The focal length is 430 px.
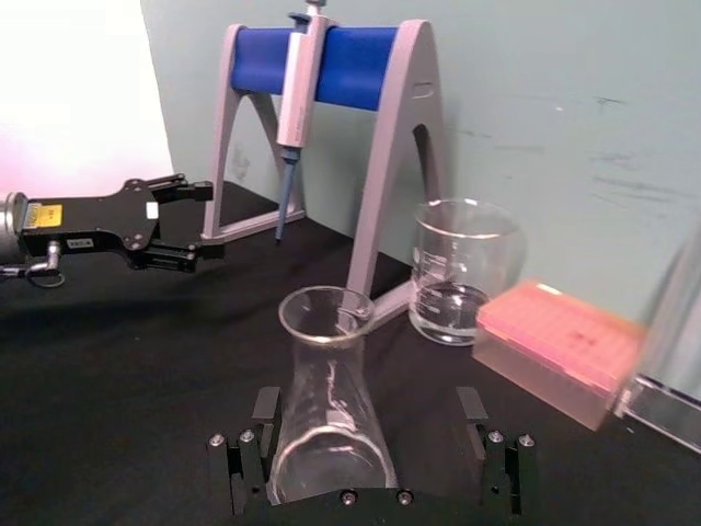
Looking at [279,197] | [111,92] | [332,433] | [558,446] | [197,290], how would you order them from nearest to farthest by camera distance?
[332,433]
[558,446]
[197,290]
[279,197]
[111,92]

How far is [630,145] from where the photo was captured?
33.3cm

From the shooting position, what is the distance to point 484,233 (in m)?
0.420

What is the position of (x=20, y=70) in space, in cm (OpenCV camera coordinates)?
(-64.6, -38.0, 84.4)

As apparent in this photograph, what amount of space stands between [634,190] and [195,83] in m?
0.799

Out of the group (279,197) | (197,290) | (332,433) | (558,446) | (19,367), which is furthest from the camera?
(279,197)

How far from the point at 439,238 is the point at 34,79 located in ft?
3.071

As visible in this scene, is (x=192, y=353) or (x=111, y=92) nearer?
(x=192, y=353)

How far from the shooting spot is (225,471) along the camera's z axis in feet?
0.419

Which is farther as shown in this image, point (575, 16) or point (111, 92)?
point (111, 92)

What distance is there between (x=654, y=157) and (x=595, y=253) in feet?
0.301

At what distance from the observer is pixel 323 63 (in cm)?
41.4

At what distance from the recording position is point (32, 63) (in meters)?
0.851

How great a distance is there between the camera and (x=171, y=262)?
354mm

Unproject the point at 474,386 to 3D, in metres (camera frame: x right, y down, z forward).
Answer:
(0.108, 0.105, 0.365)

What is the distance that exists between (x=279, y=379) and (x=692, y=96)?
0.375 m

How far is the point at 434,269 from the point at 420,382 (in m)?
0.100

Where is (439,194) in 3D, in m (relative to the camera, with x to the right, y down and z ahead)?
(0.093, -0.069, 0.435)

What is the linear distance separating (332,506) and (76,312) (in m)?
0.456

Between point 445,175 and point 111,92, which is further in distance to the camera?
point 111,92

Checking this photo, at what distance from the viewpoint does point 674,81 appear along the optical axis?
30.1cm

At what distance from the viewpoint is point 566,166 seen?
0.374 metres

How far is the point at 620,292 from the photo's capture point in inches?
14.70
